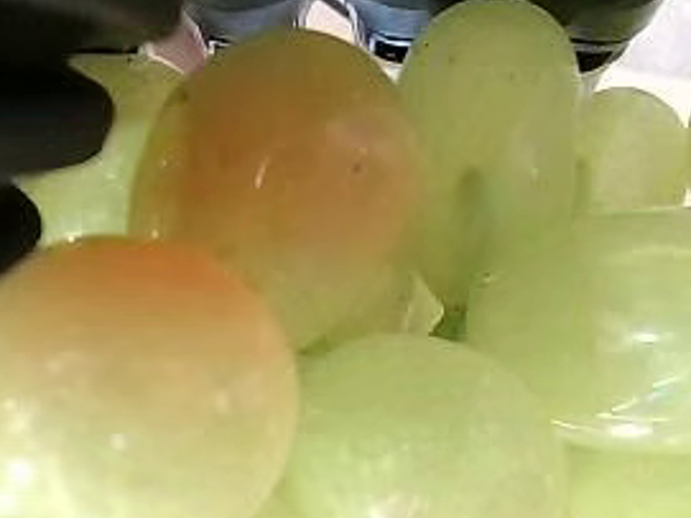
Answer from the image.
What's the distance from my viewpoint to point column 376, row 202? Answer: 7.3 centimetres
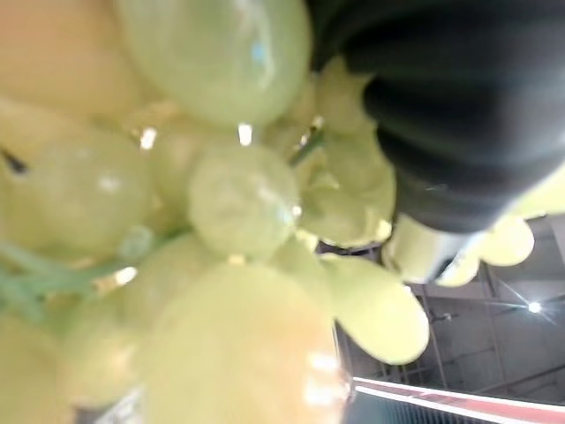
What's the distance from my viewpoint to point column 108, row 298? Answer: 7.3 centimetres
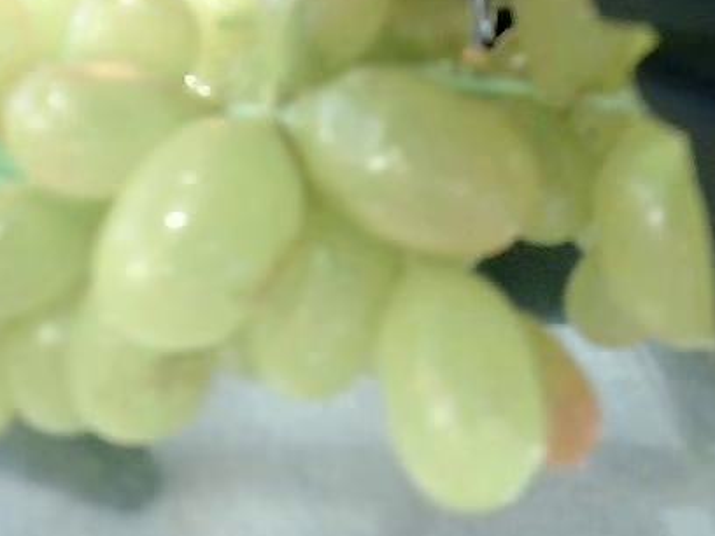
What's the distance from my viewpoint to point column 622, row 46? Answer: 6.7 centimetres
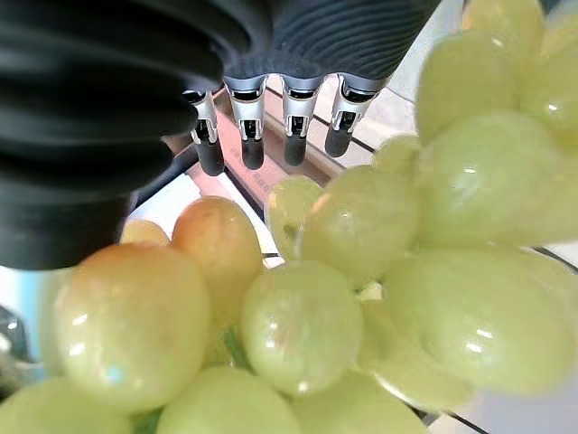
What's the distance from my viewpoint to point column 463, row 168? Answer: 6.4 centimetres
